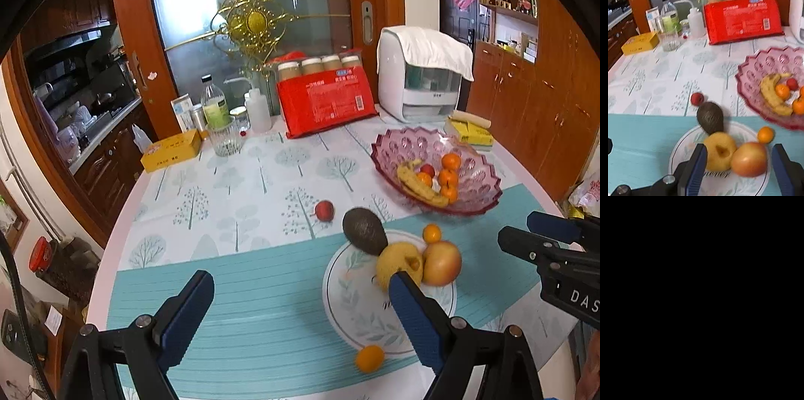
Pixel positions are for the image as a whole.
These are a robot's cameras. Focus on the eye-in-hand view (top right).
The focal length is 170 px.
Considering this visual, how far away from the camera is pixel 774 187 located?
0.807 feet

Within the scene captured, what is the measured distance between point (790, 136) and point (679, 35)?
2.098 ft

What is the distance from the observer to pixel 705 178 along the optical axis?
29.1 cm

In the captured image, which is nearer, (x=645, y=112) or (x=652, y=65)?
(x=645, y=112)

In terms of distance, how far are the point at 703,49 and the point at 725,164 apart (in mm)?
453

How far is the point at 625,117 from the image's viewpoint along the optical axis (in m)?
0.449

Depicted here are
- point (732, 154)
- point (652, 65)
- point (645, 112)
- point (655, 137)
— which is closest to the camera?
point (732, 154)

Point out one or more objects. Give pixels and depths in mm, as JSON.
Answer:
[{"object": "apple", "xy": [749, 159], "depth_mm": 234}, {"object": "avocado", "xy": [710, 118], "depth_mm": 328}, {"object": "red package", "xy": [742, 20], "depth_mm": 537}, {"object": "small red fruit", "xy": [697, 99], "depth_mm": 399}, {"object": "banana", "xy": [772, 94], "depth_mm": 333}, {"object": "yellow pear", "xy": [718, 151], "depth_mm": 272}]

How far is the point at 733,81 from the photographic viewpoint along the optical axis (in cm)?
45.4

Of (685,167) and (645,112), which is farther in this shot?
(645,112)

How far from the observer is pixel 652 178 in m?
0.309

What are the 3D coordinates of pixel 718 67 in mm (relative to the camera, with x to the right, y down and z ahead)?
(39, -96, 509)

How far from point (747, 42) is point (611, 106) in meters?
0.539

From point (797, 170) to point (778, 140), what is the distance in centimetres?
25.4

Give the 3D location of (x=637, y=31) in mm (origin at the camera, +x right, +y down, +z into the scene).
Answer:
(-868, -805, 1797)

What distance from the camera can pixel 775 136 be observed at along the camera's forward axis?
316 mm

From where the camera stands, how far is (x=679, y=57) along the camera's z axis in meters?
0.601

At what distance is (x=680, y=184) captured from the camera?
7.8 cm
